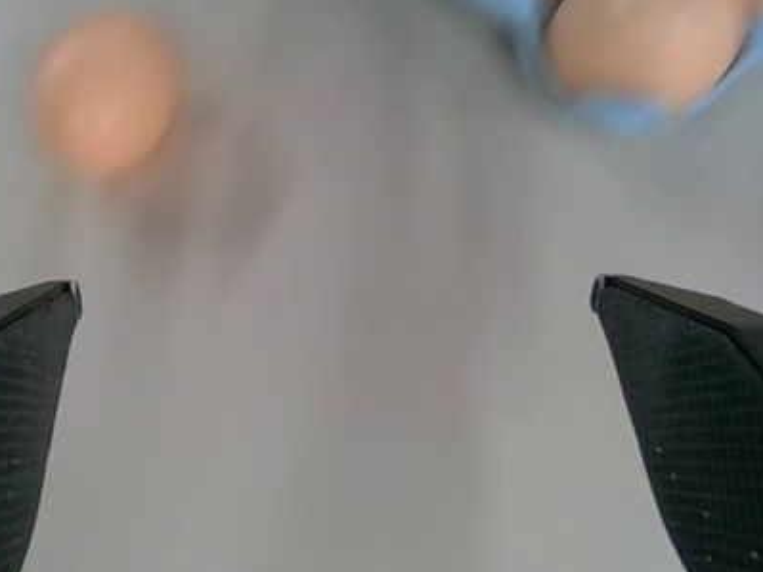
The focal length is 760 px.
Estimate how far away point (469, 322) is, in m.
0.178
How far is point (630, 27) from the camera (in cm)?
17.7
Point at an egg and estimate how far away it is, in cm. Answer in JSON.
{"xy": [651, 27], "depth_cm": 17.5}
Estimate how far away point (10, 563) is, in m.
0.078
